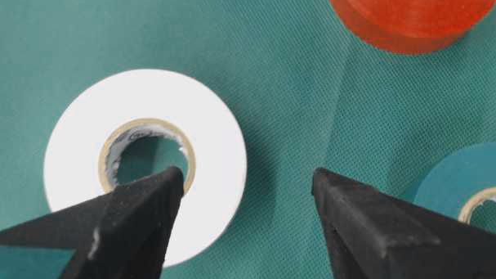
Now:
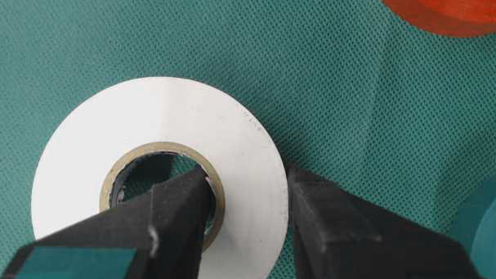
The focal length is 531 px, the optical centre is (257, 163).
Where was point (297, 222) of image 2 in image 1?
on the gripper
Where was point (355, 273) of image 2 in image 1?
on the gripper
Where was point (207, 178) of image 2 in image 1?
moved
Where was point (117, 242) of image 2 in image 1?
on the gripper
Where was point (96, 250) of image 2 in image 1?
on the gripper
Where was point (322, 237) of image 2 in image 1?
on the gripper
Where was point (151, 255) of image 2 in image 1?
on the gripper
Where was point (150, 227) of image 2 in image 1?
on the gripper
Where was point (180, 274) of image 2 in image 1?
on the gripper
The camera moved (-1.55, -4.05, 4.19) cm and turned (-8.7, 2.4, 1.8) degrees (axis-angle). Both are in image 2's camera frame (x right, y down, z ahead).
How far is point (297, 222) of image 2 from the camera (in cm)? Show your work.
Same point in image 1: it moves with the camera, so can't triangulate
Depth by eye: about 13.0 cm
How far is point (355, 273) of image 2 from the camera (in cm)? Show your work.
Same point in image 1: it moves with the camera, so can't triangulate
Depth by eye: about 8.3 cm
